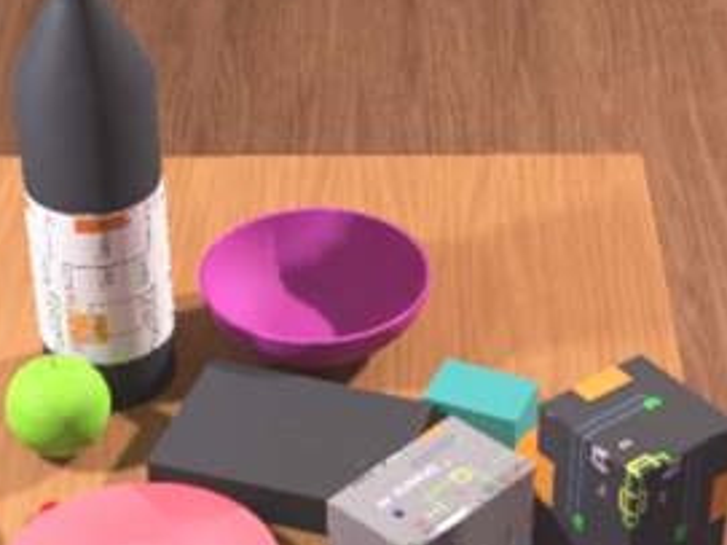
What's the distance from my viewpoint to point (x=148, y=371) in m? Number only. 1.42
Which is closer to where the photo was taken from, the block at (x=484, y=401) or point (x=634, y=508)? point (x=634, y=508)
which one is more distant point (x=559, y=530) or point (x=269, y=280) point (x=269, y=280)
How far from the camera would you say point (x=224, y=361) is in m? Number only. 1.42
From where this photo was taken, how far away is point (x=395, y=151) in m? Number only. 2.93
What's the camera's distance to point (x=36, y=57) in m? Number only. 1.30
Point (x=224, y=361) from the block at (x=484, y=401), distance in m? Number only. 0.17
